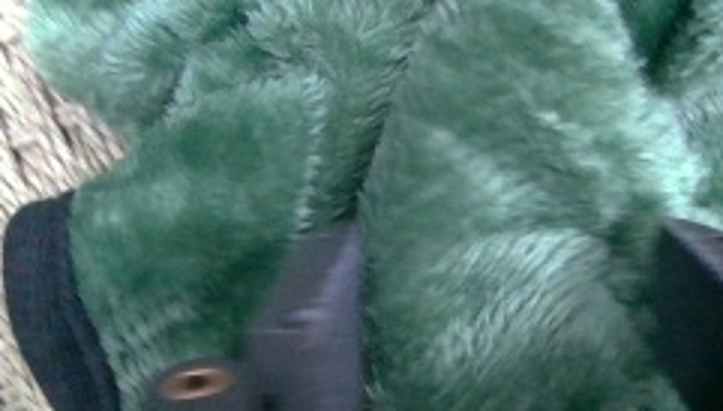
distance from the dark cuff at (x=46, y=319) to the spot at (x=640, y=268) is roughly 90 millimetres
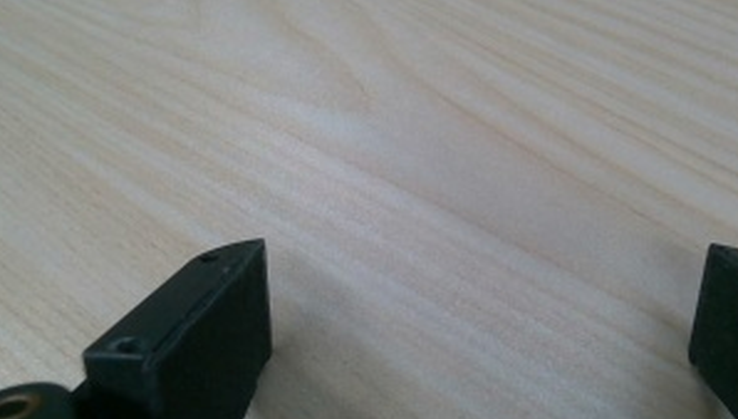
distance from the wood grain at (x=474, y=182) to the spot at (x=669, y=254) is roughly 44 millimetres
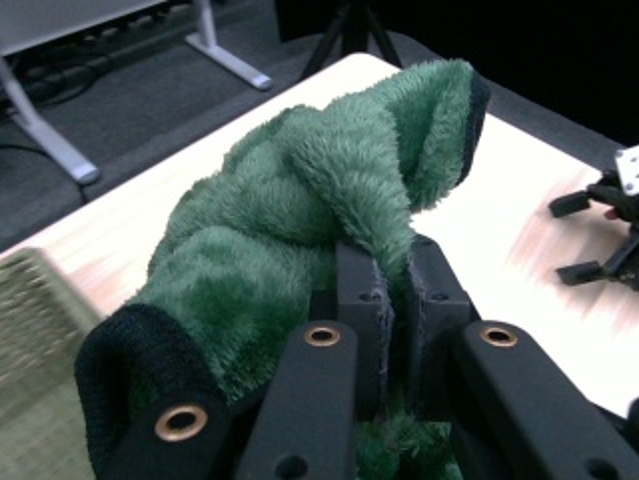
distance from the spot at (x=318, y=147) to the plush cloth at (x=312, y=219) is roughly 18 millimetres
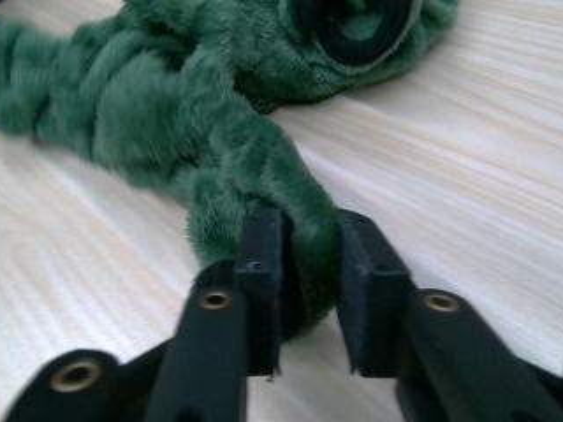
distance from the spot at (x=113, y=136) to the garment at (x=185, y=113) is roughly 41 millimetres
